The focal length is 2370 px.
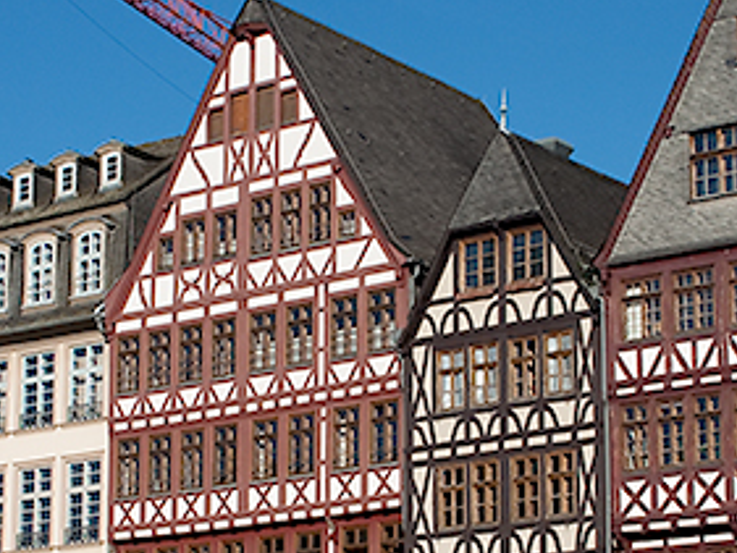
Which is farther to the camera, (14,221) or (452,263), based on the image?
(14,221)

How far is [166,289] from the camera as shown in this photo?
48.6 meters

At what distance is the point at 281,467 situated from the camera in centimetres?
4611

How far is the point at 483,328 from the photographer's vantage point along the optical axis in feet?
143

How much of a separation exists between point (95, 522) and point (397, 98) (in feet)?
36.5

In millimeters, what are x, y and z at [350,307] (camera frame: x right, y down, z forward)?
(-357, 612, 45927)

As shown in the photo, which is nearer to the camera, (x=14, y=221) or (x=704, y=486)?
(x=704, y=486)

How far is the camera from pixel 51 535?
162 ft

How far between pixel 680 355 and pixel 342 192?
8.53 metres

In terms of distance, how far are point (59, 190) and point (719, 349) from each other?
17961 millimetres

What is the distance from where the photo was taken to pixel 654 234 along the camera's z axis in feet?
137

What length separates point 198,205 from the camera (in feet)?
159

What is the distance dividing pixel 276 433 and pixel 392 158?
623 centimetres

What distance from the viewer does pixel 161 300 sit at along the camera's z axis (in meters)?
48.7

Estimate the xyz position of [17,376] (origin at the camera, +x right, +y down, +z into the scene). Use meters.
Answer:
(-7.58, 2.15, 50.87)

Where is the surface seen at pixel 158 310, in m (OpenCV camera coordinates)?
(-4.31, 0.70, 48.61)

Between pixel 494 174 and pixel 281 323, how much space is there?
18.3 ft

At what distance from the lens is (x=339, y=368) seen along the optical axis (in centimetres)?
4568

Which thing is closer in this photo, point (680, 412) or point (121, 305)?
point (680, 412)

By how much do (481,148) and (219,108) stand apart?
275 inches

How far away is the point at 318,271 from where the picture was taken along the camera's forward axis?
152 feet
